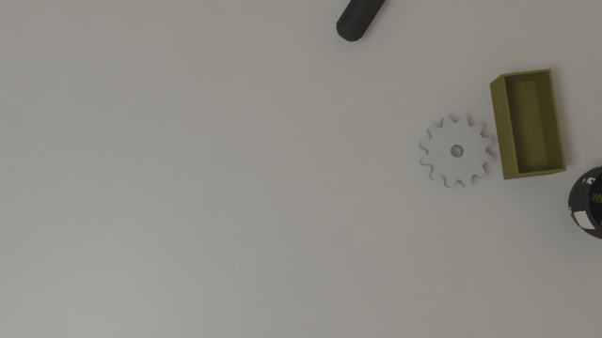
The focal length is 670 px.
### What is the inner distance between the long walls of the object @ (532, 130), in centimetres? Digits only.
3

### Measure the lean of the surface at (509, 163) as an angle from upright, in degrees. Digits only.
0

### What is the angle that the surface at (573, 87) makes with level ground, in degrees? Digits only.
0

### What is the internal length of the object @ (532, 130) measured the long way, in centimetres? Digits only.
7

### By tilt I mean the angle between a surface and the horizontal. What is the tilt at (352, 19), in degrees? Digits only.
8

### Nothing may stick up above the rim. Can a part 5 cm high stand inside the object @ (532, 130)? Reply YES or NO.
NO.

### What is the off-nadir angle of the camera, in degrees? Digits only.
6

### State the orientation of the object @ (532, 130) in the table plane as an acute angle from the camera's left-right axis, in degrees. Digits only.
83

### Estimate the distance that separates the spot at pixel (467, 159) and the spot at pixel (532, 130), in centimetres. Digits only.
6

